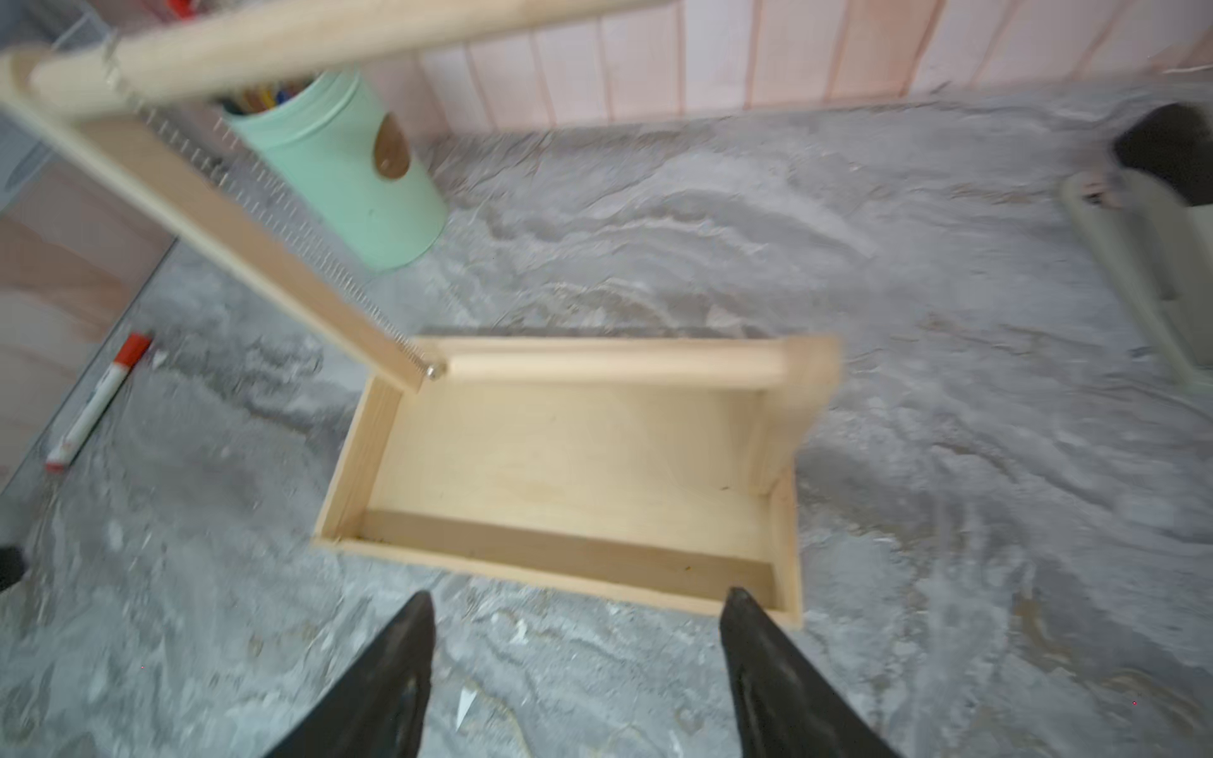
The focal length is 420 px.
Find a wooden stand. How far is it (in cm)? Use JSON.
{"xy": [583, 464], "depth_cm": 30.4}
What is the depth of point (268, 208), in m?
0.556
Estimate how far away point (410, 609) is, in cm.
8.6
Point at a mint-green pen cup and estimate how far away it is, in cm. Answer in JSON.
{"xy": [322, 140], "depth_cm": 32.5}
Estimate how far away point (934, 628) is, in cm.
22.3
